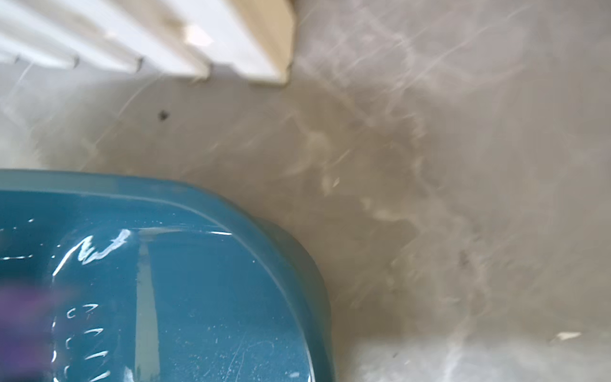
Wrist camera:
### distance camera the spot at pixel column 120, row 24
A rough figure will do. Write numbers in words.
Eleven centimetres.

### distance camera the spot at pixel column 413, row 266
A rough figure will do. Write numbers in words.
Thirteen centimetres.

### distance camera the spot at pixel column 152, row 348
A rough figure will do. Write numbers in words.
Fifteen centimetres.

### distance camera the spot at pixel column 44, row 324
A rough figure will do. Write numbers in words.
Sixteen centimetres.

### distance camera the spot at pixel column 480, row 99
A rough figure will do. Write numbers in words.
Thirteen centimetres.

